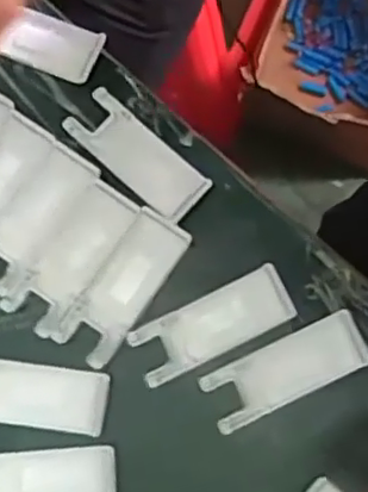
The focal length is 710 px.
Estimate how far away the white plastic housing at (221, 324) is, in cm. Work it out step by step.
Opposite edges: (144, 379), (293, 303)
True span: about 10.9 cm
Span in pixels = sqrt((293 - 144)^2 + (379 - 303)^2) = 167 px
Distance = focal length * true span / span in pixels = 710 * 10.9 / 167 = 46.3 cm
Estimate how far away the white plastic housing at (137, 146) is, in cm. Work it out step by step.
Opposite edges: (68, 117), (184, 216)
True span: about 10.3 cm
Span in pixels = sqrt((184 - 68)^2 + (216 - 117)^2) = 153 px
Distance = focal length * true span / span in pixels = 710 * 10.3 / 153 = 47.8 cm
